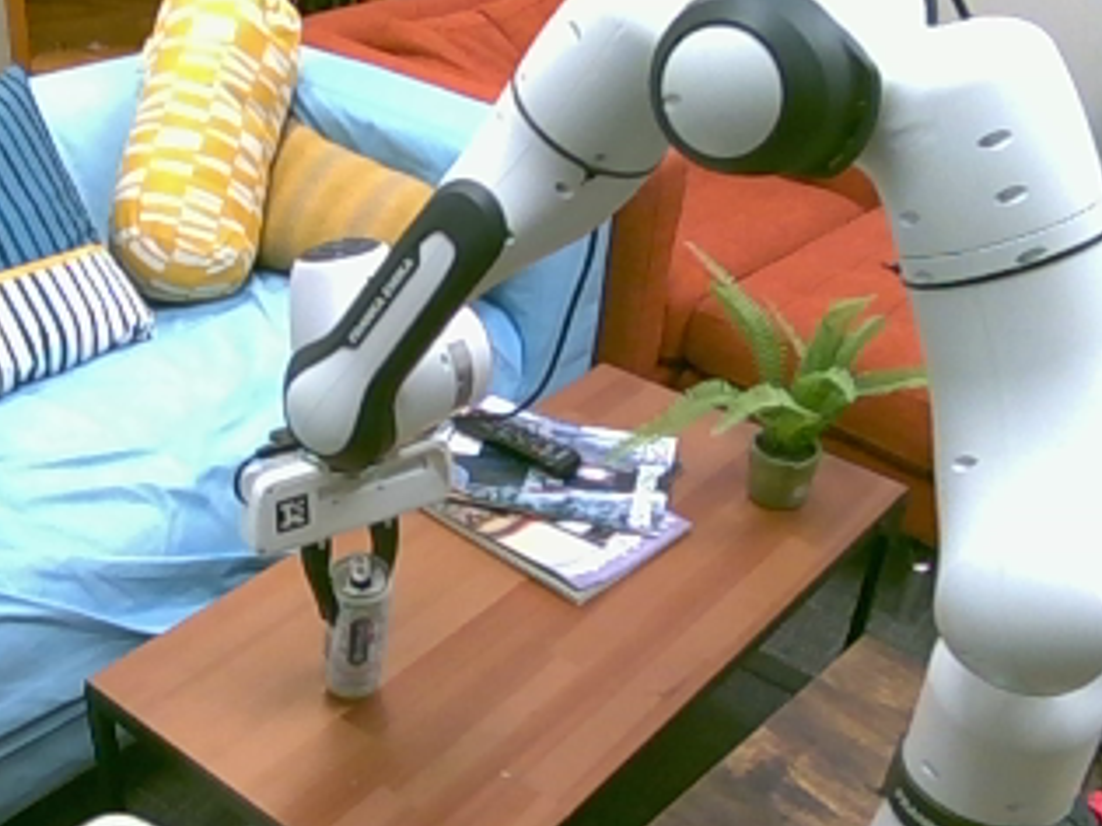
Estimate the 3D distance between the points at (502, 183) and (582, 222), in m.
0.059
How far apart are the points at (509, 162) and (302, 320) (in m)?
0.266
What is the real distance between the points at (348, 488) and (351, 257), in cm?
21.0
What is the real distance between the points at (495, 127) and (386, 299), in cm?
13.2
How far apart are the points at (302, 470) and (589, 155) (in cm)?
40.0
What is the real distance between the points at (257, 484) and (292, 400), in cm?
14.9
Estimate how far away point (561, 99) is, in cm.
85.2
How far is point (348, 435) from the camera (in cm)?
99.9
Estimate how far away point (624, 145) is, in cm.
85.4
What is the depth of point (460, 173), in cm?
90.7
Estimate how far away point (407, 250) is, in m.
0.925
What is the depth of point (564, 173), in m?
0.873
